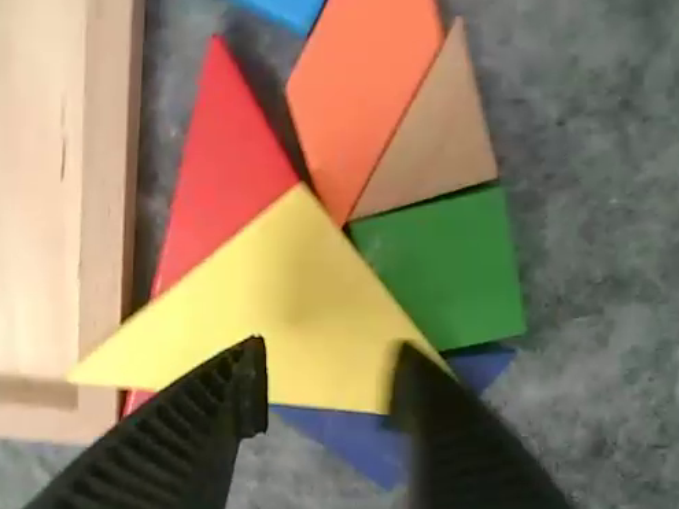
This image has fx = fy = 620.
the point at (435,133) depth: 14.3 cm
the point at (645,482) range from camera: 17.8 cm
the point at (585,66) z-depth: 14.8 cm
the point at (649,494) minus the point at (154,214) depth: 2.7 cm
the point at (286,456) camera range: 17.0 cm
